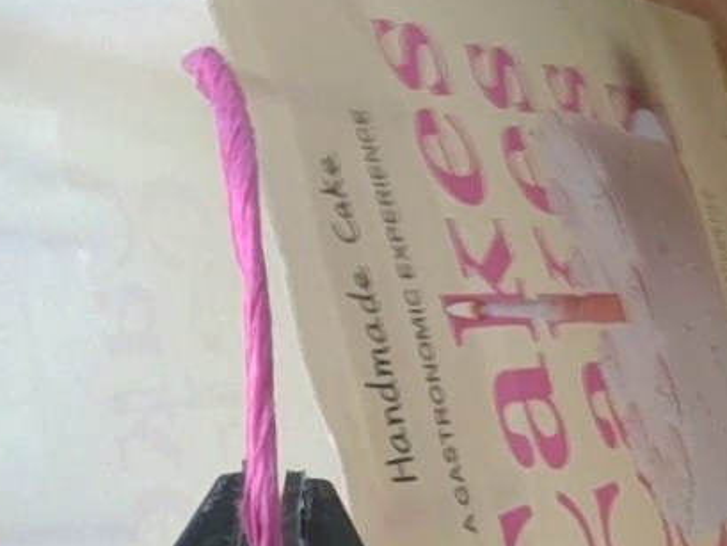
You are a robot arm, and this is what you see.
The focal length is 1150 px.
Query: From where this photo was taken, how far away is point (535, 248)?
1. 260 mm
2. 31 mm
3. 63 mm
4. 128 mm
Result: 1. 260 mm
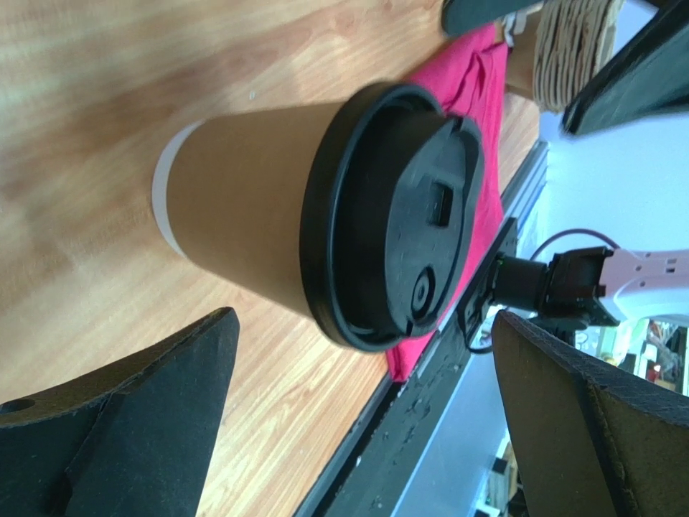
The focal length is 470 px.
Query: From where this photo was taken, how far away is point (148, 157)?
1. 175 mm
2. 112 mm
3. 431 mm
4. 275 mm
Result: 1. 175 mm
